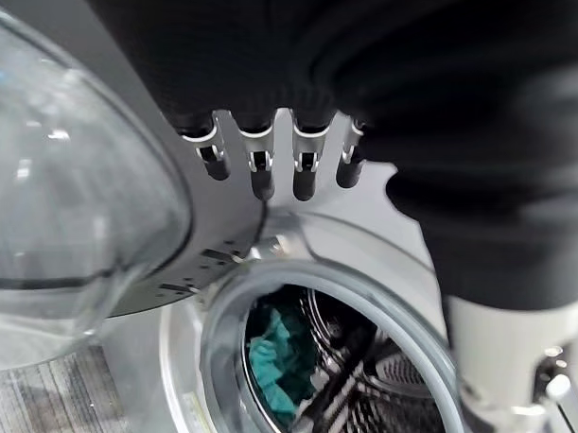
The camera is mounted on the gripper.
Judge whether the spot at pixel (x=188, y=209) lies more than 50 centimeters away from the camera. no
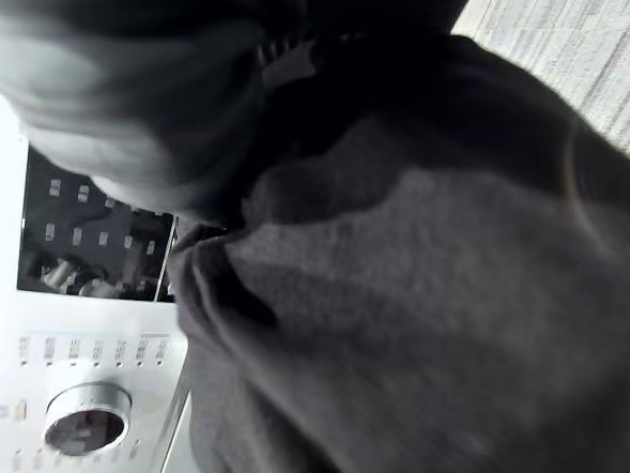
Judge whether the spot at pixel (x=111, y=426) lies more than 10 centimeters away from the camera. yes
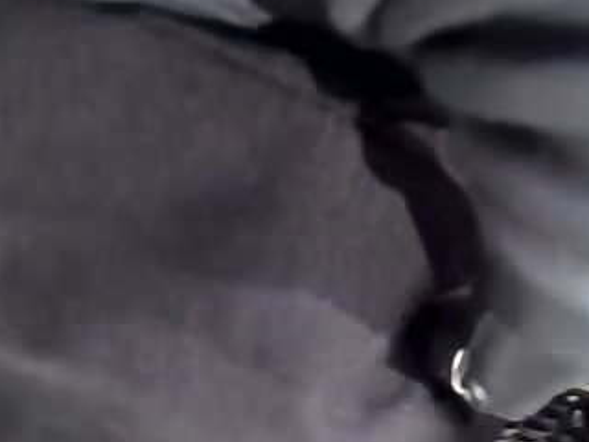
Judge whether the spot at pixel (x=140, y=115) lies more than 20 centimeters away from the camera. no
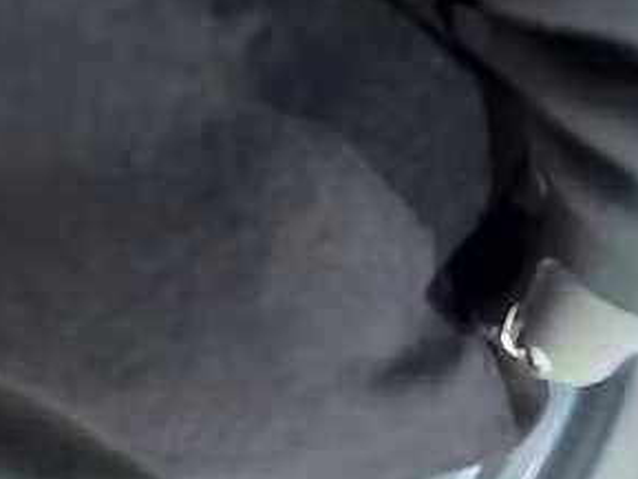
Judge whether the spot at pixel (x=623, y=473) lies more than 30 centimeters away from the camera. no
